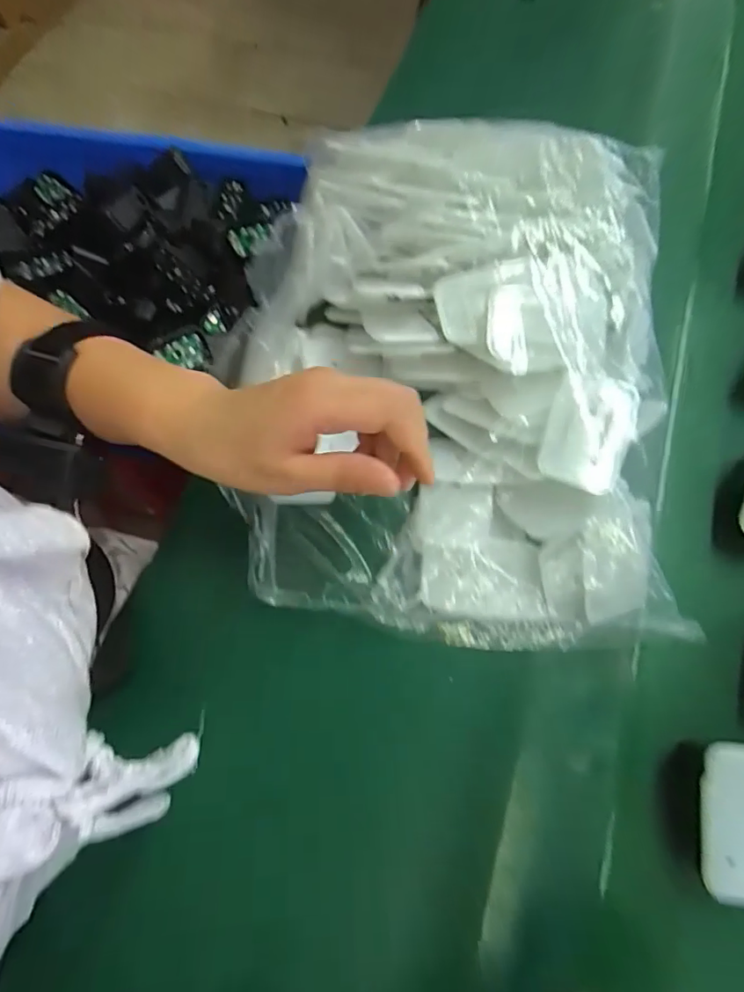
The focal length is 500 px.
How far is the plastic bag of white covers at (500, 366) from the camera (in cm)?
31.7
